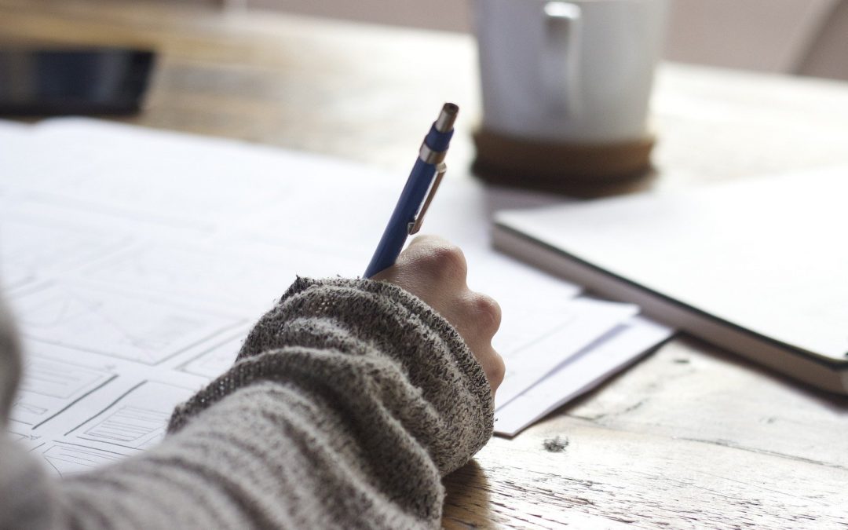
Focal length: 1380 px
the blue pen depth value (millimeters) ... 517
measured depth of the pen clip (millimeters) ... 519
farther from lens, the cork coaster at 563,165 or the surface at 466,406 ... cork coaster at 563,165
